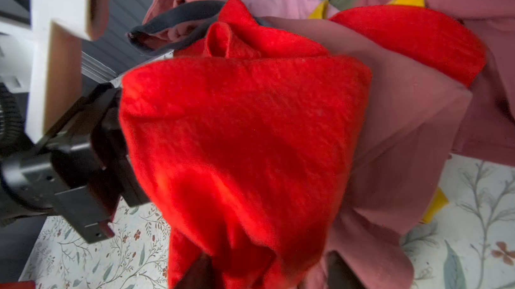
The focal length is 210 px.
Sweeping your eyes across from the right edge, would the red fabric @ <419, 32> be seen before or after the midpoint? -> before
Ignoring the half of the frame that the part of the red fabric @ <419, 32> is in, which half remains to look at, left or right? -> left
